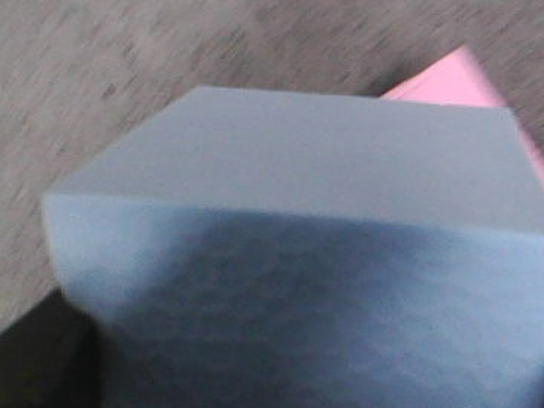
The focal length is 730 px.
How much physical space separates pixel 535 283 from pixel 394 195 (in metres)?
0.018

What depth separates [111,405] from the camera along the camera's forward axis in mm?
95

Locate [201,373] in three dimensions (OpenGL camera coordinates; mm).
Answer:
(-8, -20, -91)

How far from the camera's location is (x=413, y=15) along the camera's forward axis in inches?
11.16

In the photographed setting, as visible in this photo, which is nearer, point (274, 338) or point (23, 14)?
point (274, 338)

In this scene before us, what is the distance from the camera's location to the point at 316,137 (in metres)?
0.107

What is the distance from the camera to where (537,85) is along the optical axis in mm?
272

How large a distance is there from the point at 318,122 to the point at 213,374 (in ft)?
0.141

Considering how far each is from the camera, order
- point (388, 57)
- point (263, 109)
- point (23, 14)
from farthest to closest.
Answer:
point (23, 14) → point (388, 57) → point (263, 109)

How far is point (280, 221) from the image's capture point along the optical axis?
0.082m

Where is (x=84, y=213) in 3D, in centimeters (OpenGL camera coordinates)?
(-2.1, -0.1, -8.5)

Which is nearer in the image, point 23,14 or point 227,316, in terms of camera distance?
point 227,316

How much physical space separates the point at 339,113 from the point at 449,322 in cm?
4.7

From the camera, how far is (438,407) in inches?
3.46

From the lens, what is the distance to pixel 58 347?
0.086 m

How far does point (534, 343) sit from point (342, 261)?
23 mm

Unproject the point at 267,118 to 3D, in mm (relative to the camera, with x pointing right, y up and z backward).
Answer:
(-1, 14, -117)

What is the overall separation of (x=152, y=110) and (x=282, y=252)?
0.757 ft

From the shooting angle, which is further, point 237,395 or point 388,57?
point 388,57

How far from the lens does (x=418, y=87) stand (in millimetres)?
222

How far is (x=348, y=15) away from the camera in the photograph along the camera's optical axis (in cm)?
28.9

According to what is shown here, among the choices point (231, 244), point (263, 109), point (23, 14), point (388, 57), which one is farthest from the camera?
point (23, 14)

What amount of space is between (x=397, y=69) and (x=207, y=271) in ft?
0.703
